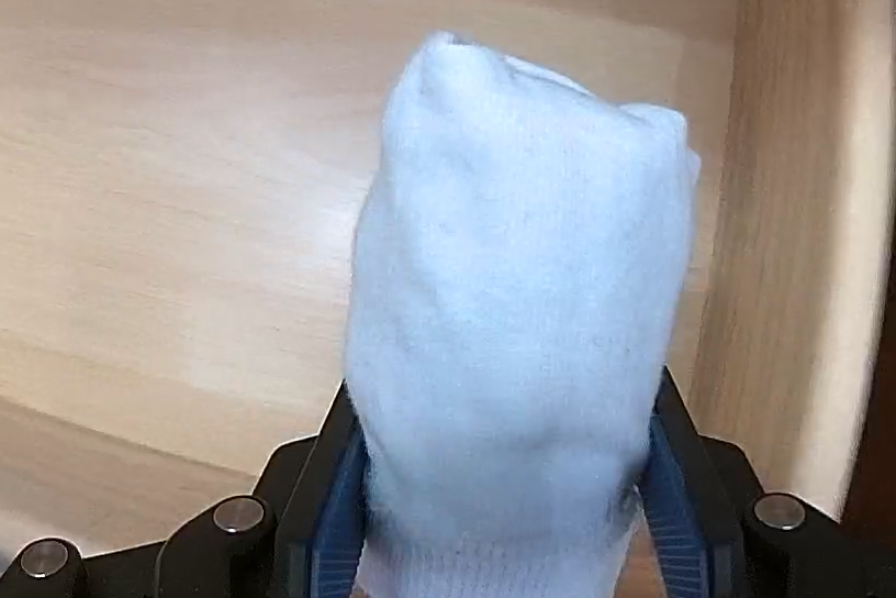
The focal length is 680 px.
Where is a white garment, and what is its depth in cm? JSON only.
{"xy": [523, 231], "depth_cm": 8.7}
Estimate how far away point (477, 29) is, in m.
0.214
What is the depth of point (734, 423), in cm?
17.6
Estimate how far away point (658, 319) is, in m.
0.097
